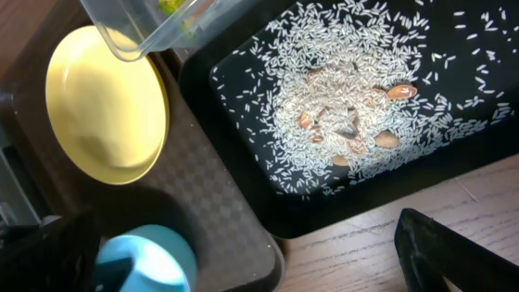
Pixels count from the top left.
Measure how far the light blue bowl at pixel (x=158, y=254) is from the gripper's fingertips. Reply in plain English.
Looks like 0.300 m.
From the jaws, how far left or right is the yellow plate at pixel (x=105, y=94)? Reply in plain English.
Maybe 0.170 m to the left.
How much distance separates the camera from the yellow plate? Reply in plain English.
That's 0.363 m.
